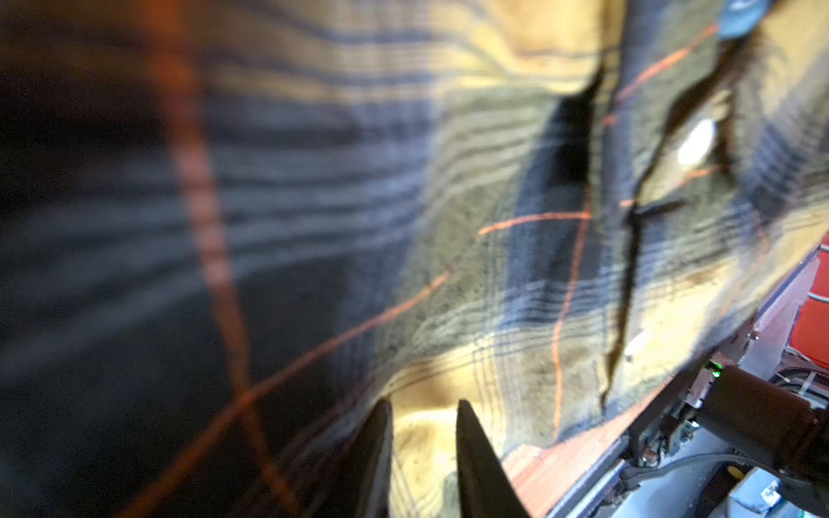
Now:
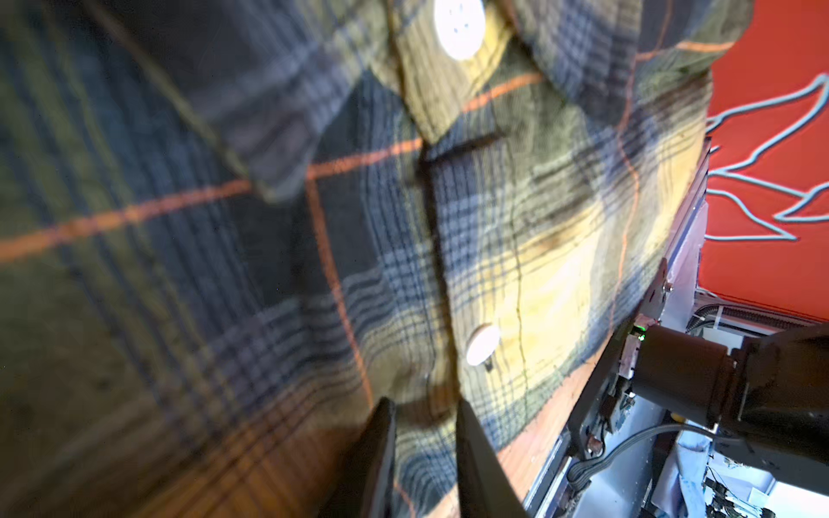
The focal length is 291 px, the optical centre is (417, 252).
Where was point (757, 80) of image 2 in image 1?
out of view
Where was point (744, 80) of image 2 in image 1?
out of view
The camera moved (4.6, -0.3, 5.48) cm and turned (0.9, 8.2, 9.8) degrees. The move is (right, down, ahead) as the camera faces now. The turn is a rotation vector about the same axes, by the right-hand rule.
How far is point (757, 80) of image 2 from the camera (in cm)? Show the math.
Match in image 1: out of view, so can't triangulate
Depth by eye ≈ 33.1 cm
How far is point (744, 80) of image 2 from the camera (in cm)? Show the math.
Match in image 1: out of view, so can't triangulate
Depth by eye ≈ 33.6 cm
